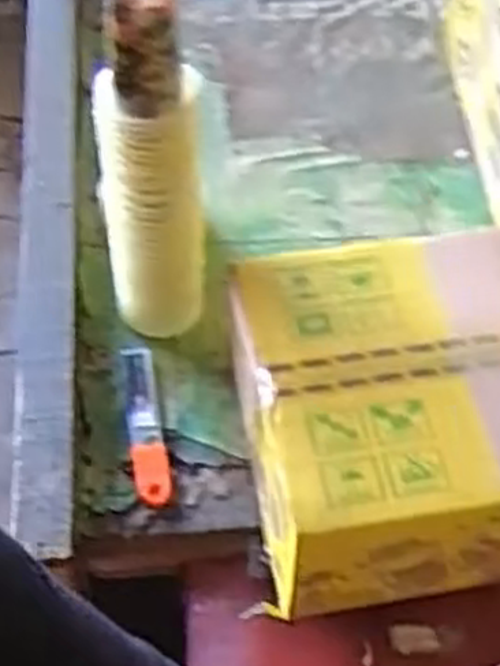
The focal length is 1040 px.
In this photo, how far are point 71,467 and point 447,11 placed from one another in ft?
2.170

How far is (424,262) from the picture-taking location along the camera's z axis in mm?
791

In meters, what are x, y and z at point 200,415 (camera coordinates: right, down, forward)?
(-0.042, 0.070, 0.875)

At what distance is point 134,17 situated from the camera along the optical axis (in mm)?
680

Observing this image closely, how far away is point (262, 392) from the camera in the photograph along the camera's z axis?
2.406 ft

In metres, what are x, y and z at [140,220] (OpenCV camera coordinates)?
(-0.084, -0.085, 0.809)

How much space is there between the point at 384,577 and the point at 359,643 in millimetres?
78

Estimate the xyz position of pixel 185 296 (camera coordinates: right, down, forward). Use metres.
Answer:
(-0.054, -0.029, 0.872)

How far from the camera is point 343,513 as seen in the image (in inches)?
25.99

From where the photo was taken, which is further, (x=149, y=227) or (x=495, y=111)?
(x=495, y=111)

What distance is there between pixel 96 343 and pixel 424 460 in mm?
333

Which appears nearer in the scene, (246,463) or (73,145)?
(246,463)

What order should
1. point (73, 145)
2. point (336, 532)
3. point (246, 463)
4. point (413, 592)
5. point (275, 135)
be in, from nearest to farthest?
point (336, 532)
point (413, 592)
point (246, 463)
point (73, 145)
point (275, 135)

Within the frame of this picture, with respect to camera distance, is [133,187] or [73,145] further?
[73,145]

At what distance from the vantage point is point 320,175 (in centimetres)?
102.4

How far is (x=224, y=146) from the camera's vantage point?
40.93 inches

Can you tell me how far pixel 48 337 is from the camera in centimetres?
86.5

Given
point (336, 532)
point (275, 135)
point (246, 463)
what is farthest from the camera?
point (275, 135)

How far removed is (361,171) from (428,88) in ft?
0.412

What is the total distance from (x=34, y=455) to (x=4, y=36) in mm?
1615

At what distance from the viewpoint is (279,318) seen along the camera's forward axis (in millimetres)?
762

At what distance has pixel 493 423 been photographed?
0.705 meters

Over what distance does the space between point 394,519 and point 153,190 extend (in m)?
0.301
